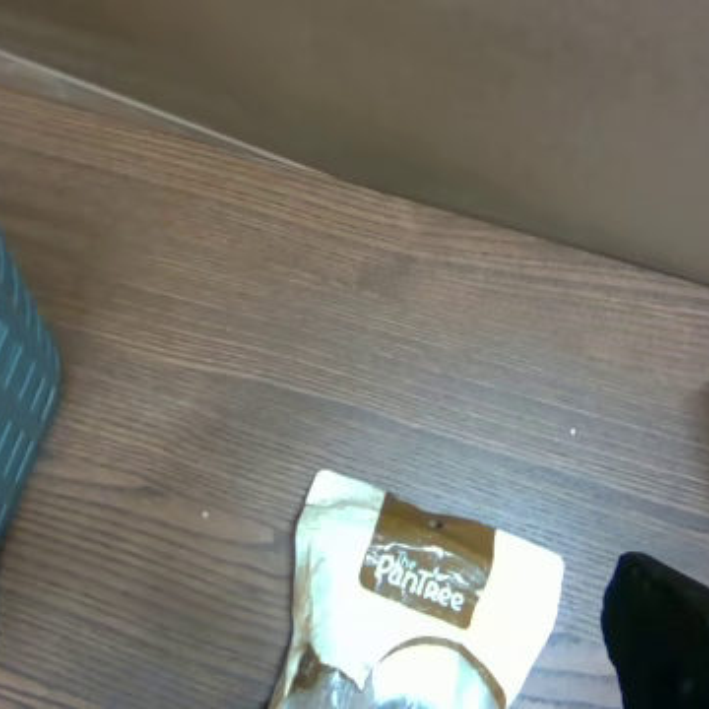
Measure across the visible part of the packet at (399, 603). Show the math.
Actual size ≈ 14.8 cm
Endpoints: (294, 588), (551, 625)
Size in the image = √((551 - 294)² + (625 - 588)²) = 260 px
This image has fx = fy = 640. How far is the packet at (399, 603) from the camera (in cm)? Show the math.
Distance = focal length · actual size / size in the image = 640 · 14.8 / 260 = 36.4 cm
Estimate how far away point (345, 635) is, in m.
0.346
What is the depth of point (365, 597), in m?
0.355
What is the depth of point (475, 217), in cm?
47.2
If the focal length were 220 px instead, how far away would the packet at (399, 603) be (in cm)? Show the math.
Distance = focal length · actual size / size in the image = 220 · 14.8 / 260 = 12.5 cm
